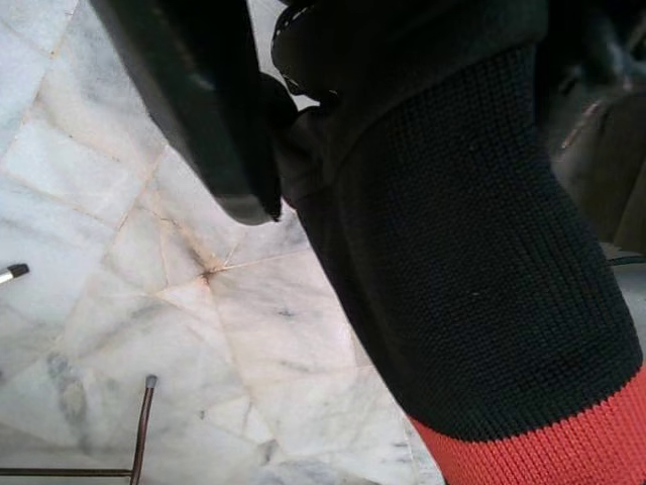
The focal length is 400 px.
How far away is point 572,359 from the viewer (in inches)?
2.56

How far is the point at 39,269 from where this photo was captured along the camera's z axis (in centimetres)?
88.2

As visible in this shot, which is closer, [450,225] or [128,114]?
[450,225]

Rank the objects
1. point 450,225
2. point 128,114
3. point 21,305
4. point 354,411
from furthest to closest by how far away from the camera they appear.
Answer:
point 354,411
point 21,305
point 128,114
point 450,225

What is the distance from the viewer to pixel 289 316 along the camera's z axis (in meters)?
0.99

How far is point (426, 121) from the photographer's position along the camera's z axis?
0.06 meters

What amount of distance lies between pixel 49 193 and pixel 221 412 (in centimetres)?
68.6

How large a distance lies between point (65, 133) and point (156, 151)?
0.17 m

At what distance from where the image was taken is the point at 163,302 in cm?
93.6

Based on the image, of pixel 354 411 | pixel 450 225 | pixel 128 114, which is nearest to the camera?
pixel 450 225

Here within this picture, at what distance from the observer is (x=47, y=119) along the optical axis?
0.76 metres

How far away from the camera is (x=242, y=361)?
1035 millimetres

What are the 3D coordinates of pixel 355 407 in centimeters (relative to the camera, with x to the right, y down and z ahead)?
(8.9, 43.5, 113.2)

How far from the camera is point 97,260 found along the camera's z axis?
2.893 feet

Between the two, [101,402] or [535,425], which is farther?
[101,402]

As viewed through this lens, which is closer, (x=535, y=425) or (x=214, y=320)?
(x=535, y=425)

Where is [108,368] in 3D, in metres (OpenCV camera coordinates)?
(-0.533, 0.287, 0.996)

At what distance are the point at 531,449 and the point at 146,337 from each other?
1.03m

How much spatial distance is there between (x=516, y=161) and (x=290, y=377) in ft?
3.52

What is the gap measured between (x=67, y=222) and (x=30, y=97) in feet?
0.81

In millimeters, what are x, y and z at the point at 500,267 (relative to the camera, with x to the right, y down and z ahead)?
(30, 3, 68)

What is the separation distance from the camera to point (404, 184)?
6.6cm

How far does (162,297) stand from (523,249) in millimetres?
961
